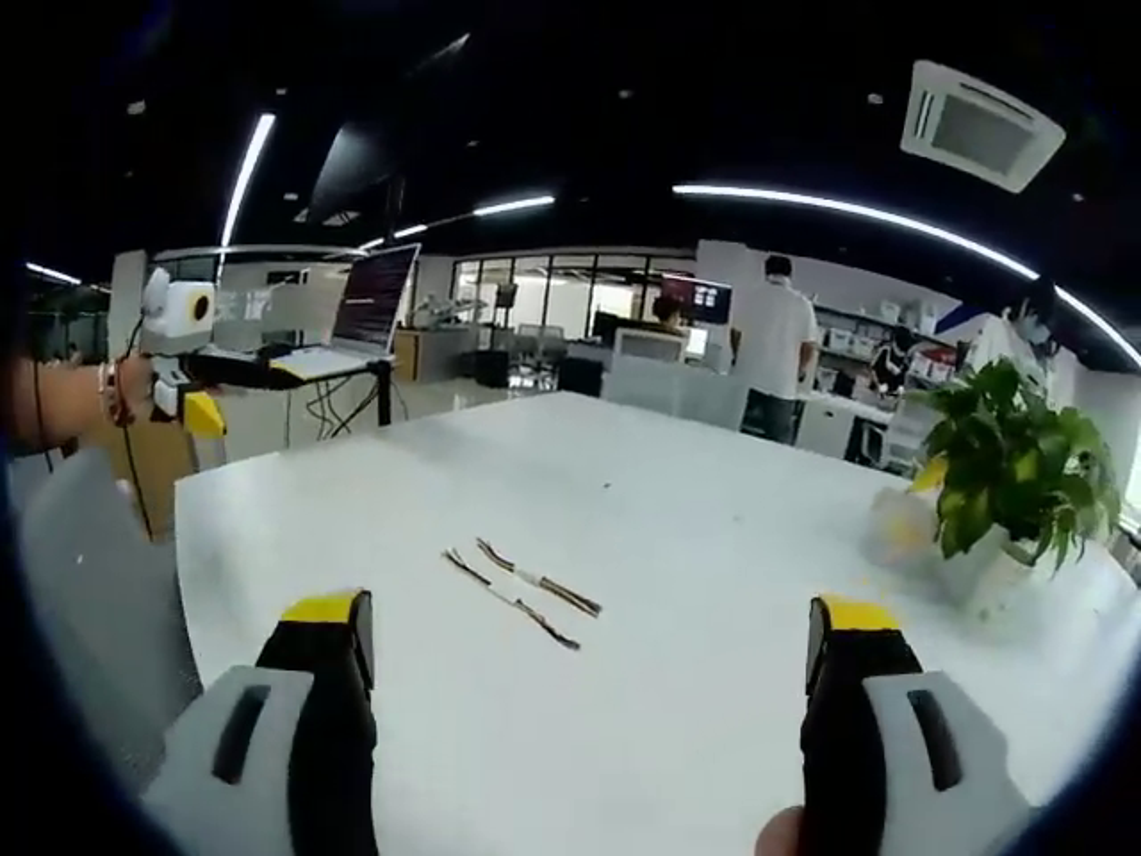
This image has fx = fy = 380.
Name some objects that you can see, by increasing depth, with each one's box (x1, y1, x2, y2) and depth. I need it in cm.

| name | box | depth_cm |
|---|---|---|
| thin brown stick | [476, 539, 603, 617] | 32.7 |
| laptop | [271, 244, 421, 380] | 72.9 |
| computer monitor | [332, 244, 421, 351] | 72.9 |
| office chair | [615, 328, 686, 362] | 228.4 |
| computer monitor | [661, 275, 731, 325] | 315.3 |
| computer monitor | [494, 282, 519, 310] | 474.3 |
| computer monitor | [592, 310, 619, 346] | 493.4 |
| office chair | [512, 325, 542, 366] | 527.5 |
| office chair | [540, 325, 567, 366] | 533.4 |

